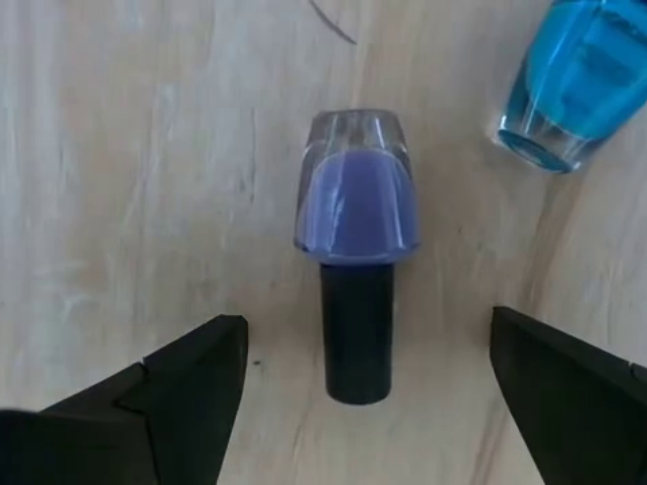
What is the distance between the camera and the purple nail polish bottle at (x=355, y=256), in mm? The depth is 81 mm.
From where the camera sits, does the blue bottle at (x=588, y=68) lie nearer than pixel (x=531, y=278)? Yes
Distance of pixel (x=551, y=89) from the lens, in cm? About 7.9 cm.
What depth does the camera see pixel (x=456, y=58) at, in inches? I'd estimate 3.6 in.
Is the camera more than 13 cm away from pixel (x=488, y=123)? No
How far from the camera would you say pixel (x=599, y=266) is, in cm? 9.8 cm or so.
